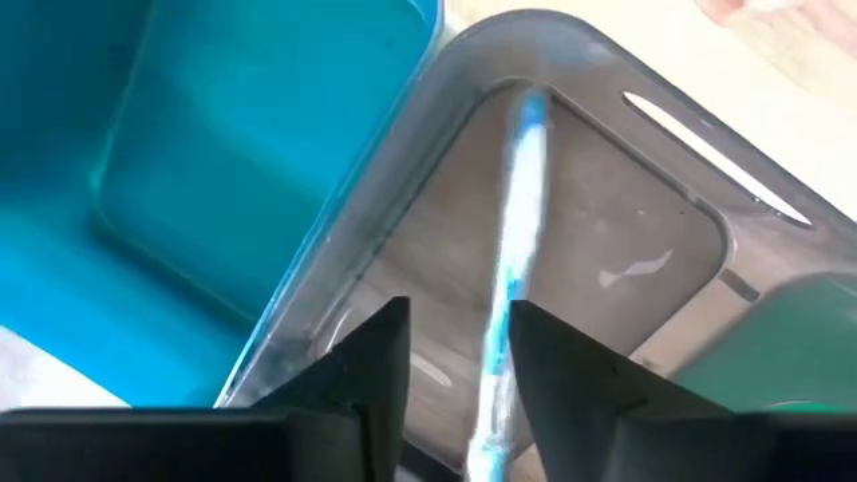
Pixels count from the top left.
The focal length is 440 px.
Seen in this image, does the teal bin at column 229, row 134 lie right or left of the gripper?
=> left
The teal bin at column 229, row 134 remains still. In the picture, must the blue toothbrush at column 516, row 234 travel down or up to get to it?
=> up
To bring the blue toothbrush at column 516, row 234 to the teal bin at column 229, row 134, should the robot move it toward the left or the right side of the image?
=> left
